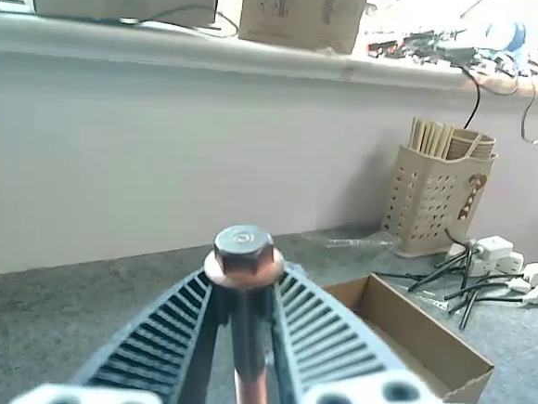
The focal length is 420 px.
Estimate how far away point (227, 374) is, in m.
0.384
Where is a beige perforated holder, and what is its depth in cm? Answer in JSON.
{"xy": [435, 193], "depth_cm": 62.0}
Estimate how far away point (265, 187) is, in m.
0.604
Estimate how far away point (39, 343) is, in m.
0.388
